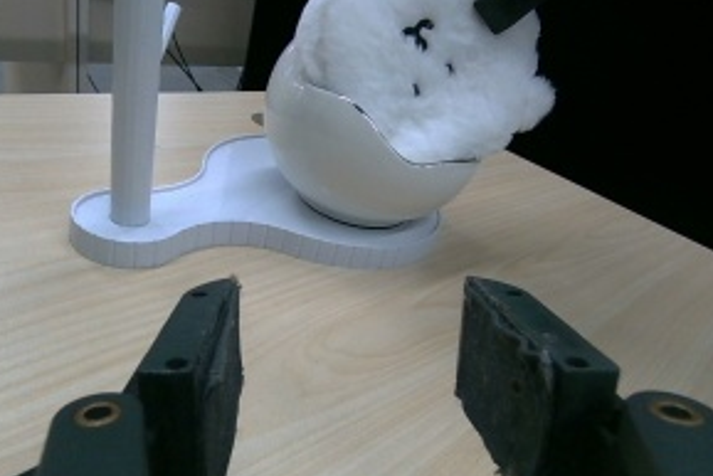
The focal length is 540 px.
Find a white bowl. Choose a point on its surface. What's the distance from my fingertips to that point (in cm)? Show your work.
Where the fingertips would meet: at (353, 317), depth ≈ 11.4 cm
White bowl: at (341, 159), depth ≈ 28.2 cm
Ahead = object depth - fingertip depth = 28.2 - 11.4 = 16.8 cm
Right of the fingertips ≈ 0.8 cm
Down from the fingertips ≈ -7.2 cm
Total distance = √(ahead² + right² + down²) = √(16.8² + 0.8² + (-7.2)²) = 18.3 cm
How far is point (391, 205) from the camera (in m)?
0.30
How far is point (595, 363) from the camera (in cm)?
7.2
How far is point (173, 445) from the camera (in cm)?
7.3
